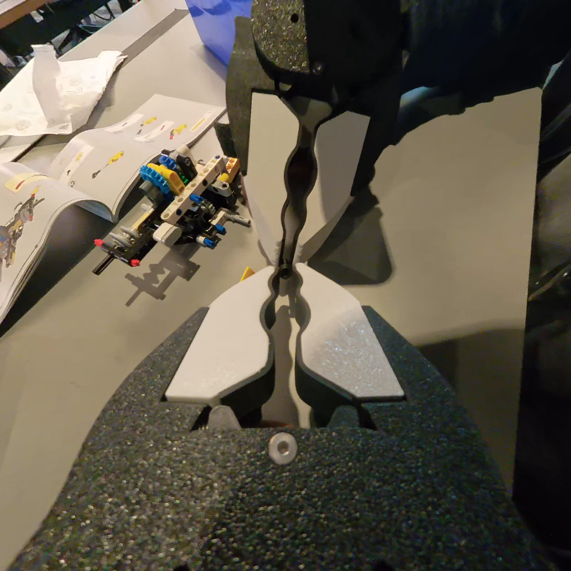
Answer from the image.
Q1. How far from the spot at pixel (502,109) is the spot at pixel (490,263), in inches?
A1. Approx. 7.0 in.

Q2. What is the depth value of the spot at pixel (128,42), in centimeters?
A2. Approx. 44.2 cm.

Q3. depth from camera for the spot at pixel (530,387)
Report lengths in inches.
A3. Approx. 5.4 in.

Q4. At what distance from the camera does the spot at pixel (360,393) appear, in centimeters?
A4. Approx. 6.4 cm.

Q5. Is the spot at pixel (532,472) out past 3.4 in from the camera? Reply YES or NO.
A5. YES.

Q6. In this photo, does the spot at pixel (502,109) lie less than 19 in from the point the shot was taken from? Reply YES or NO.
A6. YES.

